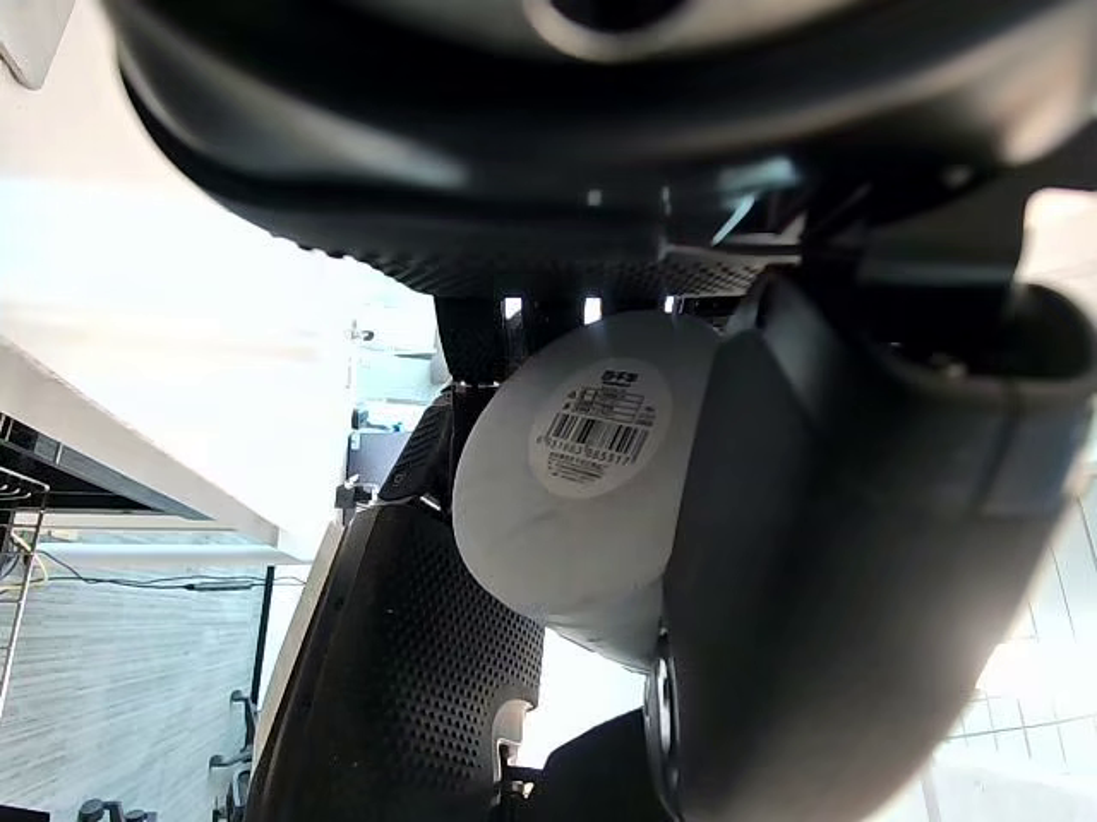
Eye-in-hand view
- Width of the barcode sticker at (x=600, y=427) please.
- 2.7 cm.
